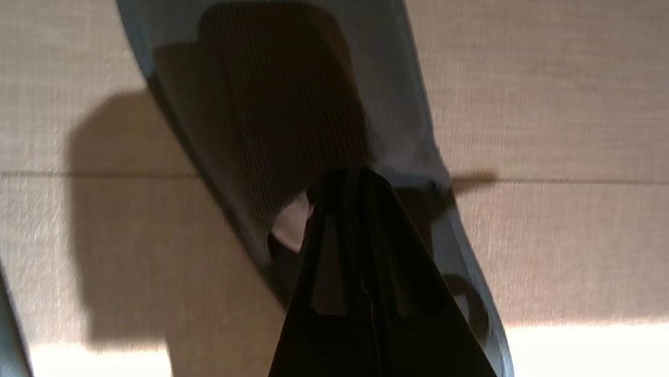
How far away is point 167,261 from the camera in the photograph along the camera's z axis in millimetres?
185

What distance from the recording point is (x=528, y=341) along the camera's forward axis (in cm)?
22.6

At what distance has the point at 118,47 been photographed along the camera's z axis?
0.570 ft

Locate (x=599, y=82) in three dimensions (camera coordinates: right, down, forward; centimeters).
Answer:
(13.1, -5.3, 22.1)

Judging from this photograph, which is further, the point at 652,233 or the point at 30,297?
the point at 652,233

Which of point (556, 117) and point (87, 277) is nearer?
point (87, 277)

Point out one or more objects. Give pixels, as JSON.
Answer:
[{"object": "lifted slipper", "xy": [283, 99]}]

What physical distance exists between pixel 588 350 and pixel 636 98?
0.438ft

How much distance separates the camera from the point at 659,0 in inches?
8.81

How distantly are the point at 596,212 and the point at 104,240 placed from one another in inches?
9.27

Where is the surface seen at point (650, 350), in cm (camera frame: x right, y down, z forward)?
(17.4, 9.0, 24.4)

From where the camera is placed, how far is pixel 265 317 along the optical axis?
0.646ft

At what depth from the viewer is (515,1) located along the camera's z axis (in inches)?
8.18

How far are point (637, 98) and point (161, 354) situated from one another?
26.1 centimetres

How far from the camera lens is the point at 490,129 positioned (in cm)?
21.1

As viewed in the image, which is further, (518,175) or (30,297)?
(518,175)

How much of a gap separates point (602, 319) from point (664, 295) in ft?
0.13

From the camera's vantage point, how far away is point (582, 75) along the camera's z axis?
0.22 meters
